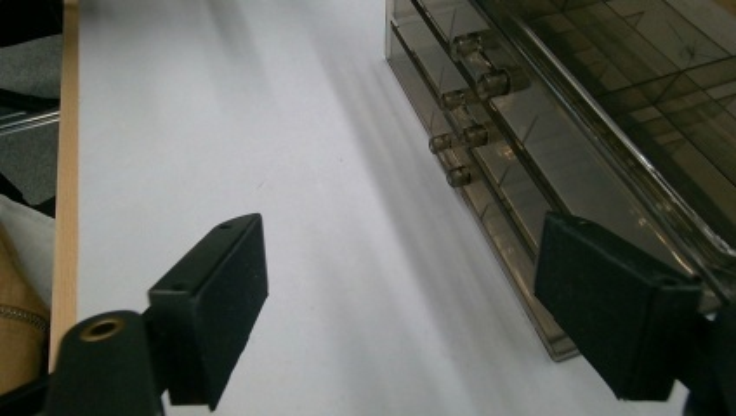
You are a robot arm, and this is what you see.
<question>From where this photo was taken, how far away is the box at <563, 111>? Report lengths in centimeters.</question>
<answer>13.1cm</answer>
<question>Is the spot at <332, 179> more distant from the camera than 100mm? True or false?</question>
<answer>true</answer>
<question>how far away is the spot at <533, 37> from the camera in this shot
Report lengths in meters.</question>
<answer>0.143m</answer>
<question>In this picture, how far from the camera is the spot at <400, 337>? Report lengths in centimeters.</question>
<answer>19.0cm</answer>
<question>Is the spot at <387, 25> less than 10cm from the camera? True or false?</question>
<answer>false</answer>
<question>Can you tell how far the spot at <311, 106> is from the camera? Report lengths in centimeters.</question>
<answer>26.9cm</answer>
